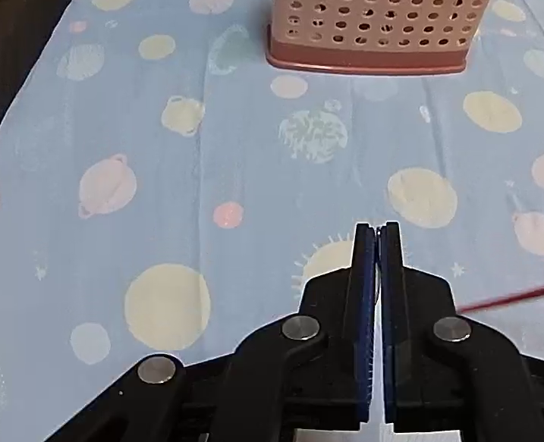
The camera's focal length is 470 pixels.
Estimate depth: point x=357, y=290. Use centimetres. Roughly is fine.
about 10 cm
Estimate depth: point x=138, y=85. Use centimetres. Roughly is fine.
about 36 cm
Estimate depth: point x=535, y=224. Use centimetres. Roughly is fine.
about 30 cm
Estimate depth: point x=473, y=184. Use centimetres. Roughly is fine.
about 32 cm
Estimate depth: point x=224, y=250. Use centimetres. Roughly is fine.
about 29 cm
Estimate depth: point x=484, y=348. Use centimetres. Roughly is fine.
about 7 cm
